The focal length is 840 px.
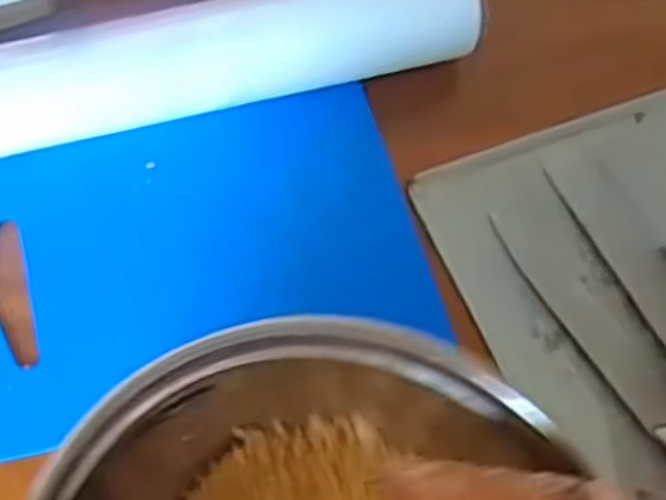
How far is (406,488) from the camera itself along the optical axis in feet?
1.547

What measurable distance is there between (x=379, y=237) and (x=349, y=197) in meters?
0.039

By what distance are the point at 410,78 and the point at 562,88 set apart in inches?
5.51

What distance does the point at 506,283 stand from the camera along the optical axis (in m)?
0.646

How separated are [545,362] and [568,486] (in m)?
0.227

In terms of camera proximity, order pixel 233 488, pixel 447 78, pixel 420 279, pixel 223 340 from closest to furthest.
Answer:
pixel 223 340
pixel 233 488
pixel 420 279
pixel 447 78

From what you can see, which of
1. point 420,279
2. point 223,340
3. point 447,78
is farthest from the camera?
point 447,78

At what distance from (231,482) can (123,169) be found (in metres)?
0.261

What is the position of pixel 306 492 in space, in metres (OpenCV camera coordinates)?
(-0.018, 0.148, 0.524)

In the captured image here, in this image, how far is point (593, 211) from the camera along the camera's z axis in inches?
26.65

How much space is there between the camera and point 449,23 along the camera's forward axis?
0.655 meters

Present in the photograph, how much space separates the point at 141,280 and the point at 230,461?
0.565 feet

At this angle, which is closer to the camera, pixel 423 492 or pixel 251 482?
pixel 423 492

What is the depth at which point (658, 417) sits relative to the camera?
24.29 inches

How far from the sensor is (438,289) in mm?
636

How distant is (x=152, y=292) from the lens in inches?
24.93

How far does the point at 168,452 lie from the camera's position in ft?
1.741

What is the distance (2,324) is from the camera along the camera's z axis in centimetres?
58.2

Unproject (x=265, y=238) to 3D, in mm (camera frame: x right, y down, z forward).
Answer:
(-54, -9, 659)

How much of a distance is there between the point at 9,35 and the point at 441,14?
35.5 centimetres

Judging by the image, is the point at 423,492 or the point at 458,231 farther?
the point at 458,231

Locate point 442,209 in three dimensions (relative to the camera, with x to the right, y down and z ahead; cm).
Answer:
(8.0, -3.1, 66.0)
